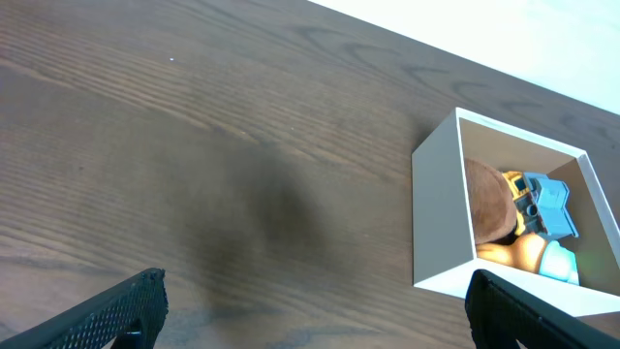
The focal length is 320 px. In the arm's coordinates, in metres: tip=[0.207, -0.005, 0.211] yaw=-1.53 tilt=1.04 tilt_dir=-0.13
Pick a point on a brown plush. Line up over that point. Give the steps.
Brown plush: pixel (491, 205)
Spot straight below the gripper: (241, 343)
Error right in the image ≈ 0.232 m
Error up in the image ≈ 0.126 m
Image right, in the arm's axes = (cos(yaw), sin(yaw)) = (cos(-1.53), sin(-1.53)) = (0.041, -0.999)
Image up, in the arm's axes = (-sin(yaw), cos(yaw)) = (0.999, 0.041)
Move = error right × image right + error up × image up = 0.232 × (0.041, -0.999) + 0.126 × (0.999, 0.041) = (0.135, -0.227) m
New position = tip + move = (0.207, -0.005) + (0.135, -0.227) = (0.342, -0.232) m
Distance to move = √(0.135² + (-0.227)²) = 0.264 m
Already lined up (within 0.02 m)? 0.264 ≥ 0.02, so no
